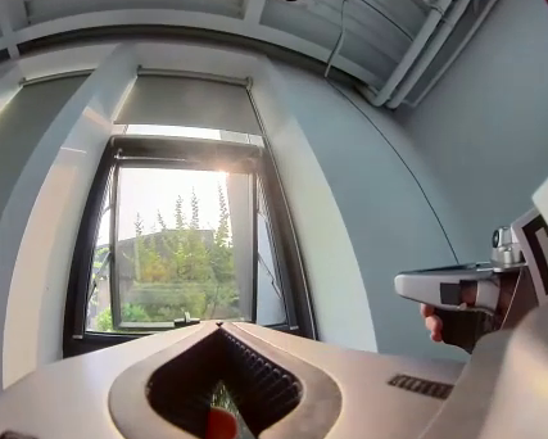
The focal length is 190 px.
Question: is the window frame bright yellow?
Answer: No, it's dark, nearly black.

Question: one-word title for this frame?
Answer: Window

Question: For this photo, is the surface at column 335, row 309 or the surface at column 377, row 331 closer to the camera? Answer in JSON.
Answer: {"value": "surface at column 377, row 331"}

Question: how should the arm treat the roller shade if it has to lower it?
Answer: Pull it down slowly and evenly by the bottom edge so the fabric doesn't crease or jam.

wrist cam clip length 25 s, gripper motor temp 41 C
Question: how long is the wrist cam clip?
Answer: The clip is 25 s long.

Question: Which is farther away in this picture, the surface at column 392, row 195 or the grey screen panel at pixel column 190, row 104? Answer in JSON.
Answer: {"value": "grey screen panel at pixel column 190, row 104"}

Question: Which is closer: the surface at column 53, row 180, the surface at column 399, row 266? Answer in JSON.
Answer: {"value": "surface at column 53, row 180"}

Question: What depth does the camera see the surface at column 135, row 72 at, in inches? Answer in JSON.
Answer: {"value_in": 32.0}

